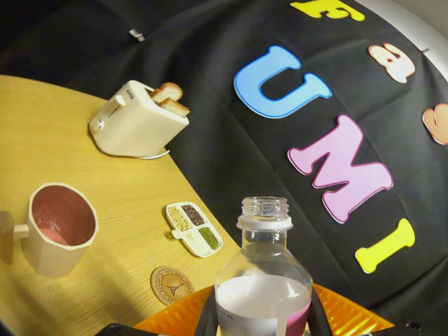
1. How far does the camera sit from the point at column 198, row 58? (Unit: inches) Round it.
32 in
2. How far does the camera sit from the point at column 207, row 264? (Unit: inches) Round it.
16 in
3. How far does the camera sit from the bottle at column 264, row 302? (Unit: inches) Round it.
3 in
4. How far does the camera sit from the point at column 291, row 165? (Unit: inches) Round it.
28 in
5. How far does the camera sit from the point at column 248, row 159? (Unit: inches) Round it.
29 in
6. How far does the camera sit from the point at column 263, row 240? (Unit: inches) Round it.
4 in
